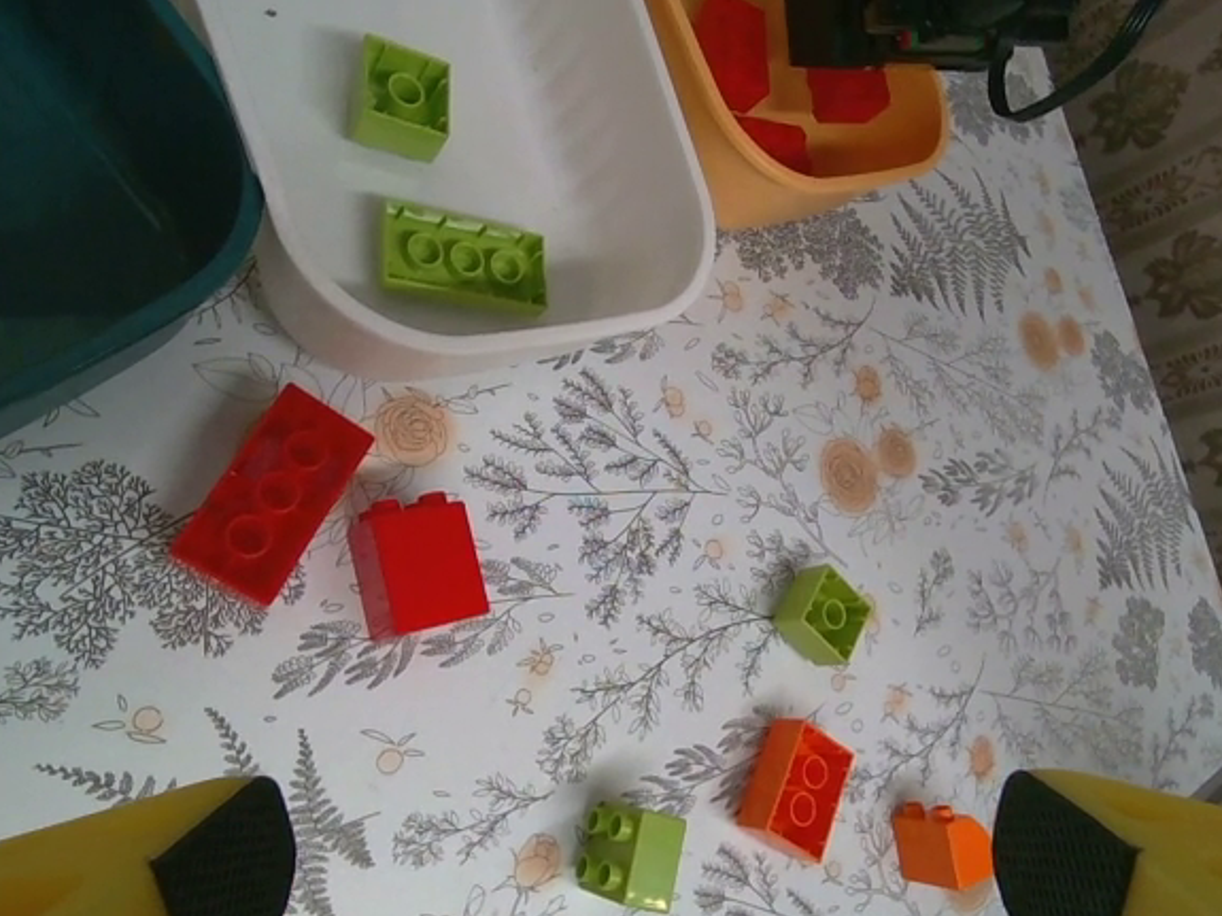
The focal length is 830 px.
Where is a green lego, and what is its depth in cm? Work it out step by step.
Pixel: (632, 857)
Edges: (620, 904), (639, 808)
Apparent size = √((639 − 620)² + (904 − 808)²) = 98 px
Physical size ≈ 3.1 cm
Depth = focal length × physical size ÷ apparent size = 830 × 3.1 ÷ 98 = 26.3 cm
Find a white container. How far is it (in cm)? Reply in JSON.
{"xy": [555, 126], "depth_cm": 35.3}
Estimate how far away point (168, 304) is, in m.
0.204
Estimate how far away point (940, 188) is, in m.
0.510
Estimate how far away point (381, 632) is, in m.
0.267
